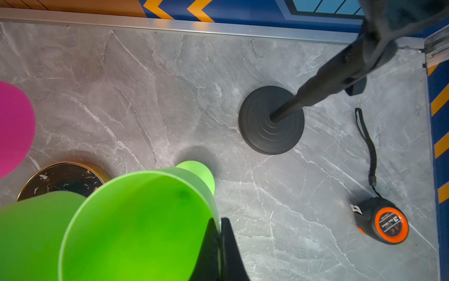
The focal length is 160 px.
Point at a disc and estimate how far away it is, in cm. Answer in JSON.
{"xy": [270, 138], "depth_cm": 25.9}
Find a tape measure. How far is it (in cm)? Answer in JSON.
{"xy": [381, 219], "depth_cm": 23.0}
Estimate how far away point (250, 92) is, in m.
0.285
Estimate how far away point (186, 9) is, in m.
0.298
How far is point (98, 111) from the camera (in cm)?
27.9
